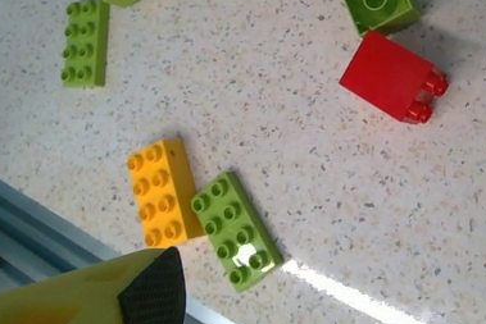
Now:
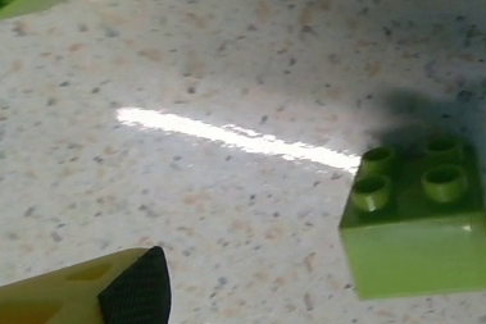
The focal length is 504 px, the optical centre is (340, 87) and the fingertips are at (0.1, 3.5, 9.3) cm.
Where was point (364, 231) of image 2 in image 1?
out of view
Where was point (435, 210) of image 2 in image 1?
out of view
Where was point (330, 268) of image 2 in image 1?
out of view
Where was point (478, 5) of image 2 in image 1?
out of view
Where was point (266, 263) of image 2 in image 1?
[449, 194]
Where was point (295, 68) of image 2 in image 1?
out of view
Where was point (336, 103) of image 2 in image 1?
out of view
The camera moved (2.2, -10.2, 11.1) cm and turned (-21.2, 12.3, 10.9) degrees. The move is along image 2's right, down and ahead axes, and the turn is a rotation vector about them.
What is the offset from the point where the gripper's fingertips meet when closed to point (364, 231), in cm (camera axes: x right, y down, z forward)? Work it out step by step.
In image 1: out of view, so can't triangulate
Depth by eye: about 10.6 cm
Right of the camera = (x - centre x) * depth / focal length = (364 - 340) * 10.6 / 504 = 0.5 cm
Down from the camera = (y - centre y) * depth / focal length = (231 - 87) * 10.6 / 504 = 3.0 cm
From the fingertips = (right, down, depth) - fingertips = (0.5, 3.0, 10.6) - (0.1, 3.5, 9.3) = (0.4, -0.5, 1.3) cm
Would the fingertips close on that exact spot? maybe
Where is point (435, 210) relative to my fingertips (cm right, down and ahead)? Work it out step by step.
In image 1: out of view, so can't triangulate
Depth by eye: about 10.4 cm
Right of the camera = (x - centre x) * depth / focal length = (435 - 340) * 10.4 / 504 = 2.0 cm
Down from the camera = (y - centre y) * depth / focal length = (210 - 87) * 10.4 / 504 = 2.5 cm
From the fingertips = (right, down, depth) - fingertips = (2.0, 2.5, 10.4) - (0.1, 3.5, 9.3) = (1.9, -1.0, 1.1) cm
Would the fingertips close on that exact spot? maybe
